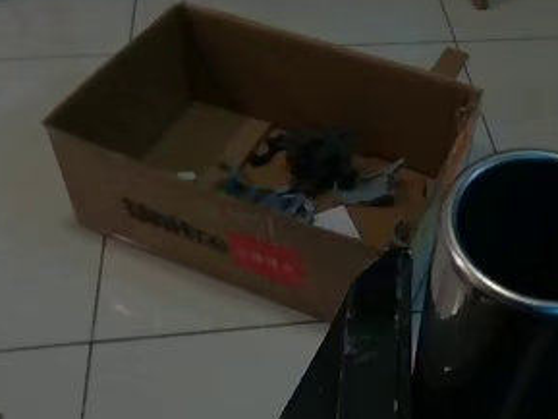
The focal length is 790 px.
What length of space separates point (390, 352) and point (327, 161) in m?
0.961

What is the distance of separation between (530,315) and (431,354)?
1.5 cm

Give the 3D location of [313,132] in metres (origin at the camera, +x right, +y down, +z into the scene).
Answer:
(0.047, -0.103, 1.049)

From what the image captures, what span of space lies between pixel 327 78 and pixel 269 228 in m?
0.288

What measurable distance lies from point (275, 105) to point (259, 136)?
0.051 metres

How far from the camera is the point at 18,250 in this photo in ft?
3.415

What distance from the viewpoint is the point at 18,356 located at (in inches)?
37.01

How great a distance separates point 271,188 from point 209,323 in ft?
0.651

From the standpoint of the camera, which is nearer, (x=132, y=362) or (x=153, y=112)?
(x=132, y=362)

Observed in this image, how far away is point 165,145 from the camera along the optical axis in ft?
3.747

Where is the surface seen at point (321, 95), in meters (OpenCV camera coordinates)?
(0.059, -0.155, 1.068)

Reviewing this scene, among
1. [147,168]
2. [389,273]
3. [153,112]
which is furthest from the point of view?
[153,112]

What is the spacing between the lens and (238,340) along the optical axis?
0.932 m

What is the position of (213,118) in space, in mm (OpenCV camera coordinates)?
(-93, -133, 1172)

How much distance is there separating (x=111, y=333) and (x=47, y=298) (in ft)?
0.319

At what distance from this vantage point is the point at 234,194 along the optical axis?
1.054m

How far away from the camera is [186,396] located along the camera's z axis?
0.888 metres

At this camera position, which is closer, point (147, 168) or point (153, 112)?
point (147, 168)

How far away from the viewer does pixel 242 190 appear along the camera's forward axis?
41.54 inches

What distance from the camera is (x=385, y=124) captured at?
1046mm

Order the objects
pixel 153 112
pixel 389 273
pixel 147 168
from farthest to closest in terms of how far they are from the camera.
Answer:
1. pixel 153 112
2. pixel 147 168
3. pixel 389 273

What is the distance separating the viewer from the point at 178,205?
2.953ft
